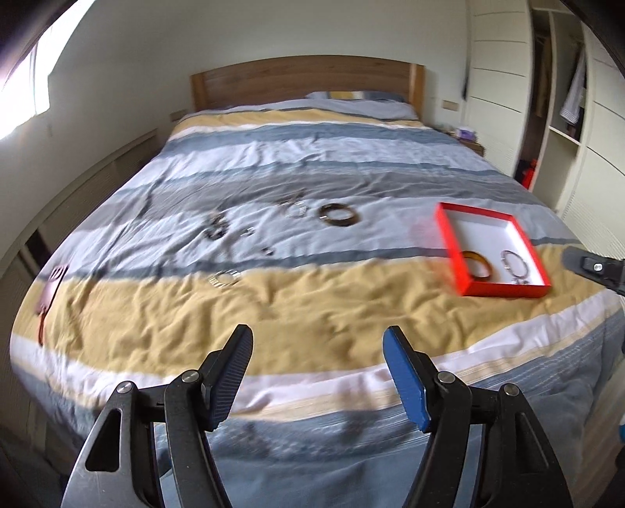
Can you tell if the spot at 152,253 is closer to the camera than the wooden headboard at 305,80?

Yep

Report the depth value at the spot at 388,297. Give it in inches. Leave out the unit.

12.3

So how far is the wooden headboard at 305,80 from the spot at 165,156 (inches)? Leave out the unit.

46.1

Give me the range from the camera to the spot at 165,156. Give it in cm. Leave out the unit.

90.7

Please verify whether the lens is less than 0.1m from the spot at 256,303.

Nope

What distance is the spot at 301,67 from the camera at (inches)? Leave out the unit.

52.3

